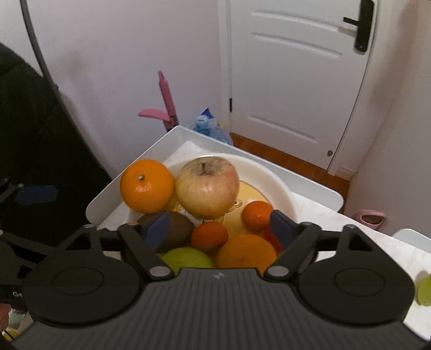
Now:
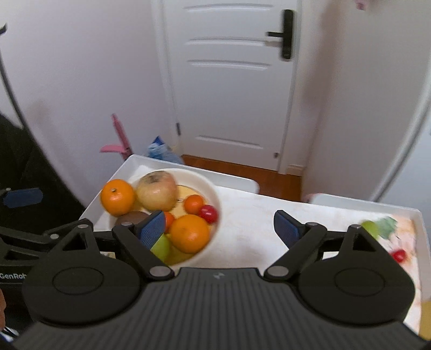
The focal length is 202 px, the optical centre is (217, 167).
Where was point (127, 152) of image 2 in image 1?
[171, 121]
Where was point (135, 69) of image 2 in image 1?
[192, 32]
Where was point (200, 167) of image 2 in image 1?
[247, 150]
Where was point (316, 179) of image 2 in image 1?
[369, 190]
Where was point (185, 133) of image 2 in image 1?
[237, 110]
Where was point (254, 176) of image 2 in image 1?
[302, 170]
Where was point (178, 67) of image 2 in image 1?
[240, 39]
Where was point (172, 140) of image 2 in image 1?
[222, 115]
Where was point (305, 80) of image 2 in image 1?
[376, 79]
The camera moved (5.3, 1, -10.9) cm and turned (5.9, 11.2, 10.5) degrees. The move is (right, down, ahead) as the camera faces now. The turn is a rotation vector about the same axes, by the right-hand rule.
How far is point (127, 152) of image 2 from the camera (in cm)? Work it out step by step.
Same point in image 1: (171, 121)
Lens distortion: too large to triangulate
Depth by eye: about 56.3 cm
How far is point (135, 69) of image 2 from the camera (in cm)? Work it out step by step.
Same point in image 1: (192, 32)
Lens distortion: too large to triangulate
Depth by eye: about 93.1 cm
